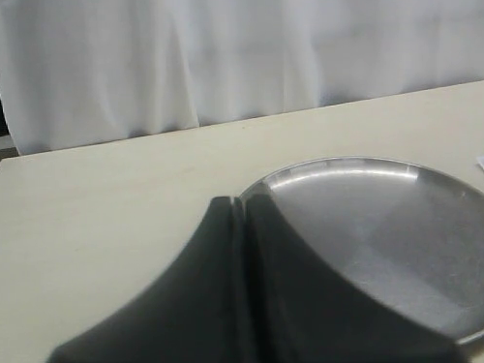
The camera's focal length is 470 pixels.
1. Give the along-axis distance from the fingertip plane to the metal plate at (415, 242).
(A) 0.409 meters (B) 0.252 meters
B
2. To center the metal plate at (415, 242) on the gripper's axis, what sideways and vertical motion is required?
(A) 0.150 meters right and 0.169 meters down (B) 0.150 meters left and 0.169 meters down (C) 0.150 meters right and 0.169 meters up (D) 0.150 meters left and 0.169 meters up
A
